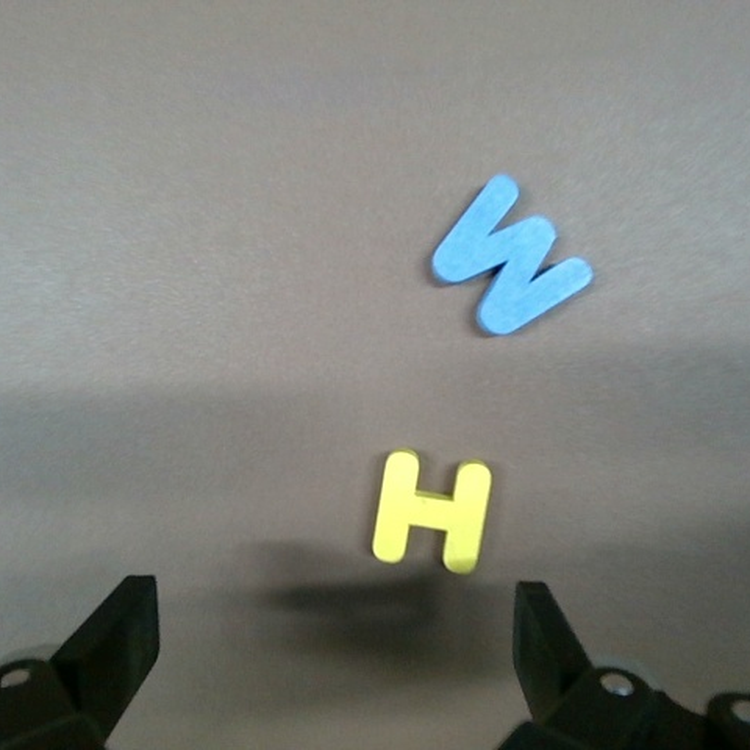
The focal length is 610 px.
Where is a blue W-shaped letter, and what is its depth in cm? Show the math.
Position in the image: (510, 257)
Edge pixels: (463, 216), (548, 310)
Size in pixels = sqrt((548 - 463)^2 + (310 - 216)^2) = 127 px
Actual size: about 3.4 cm
Depth = focal length * actual size / size in pixels = 610 * 3.4 / 127 = 16.3 cm
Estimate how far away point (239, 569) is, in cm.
18.0
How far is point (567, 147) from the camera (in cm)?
16.8
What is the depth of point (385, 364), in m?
0.174
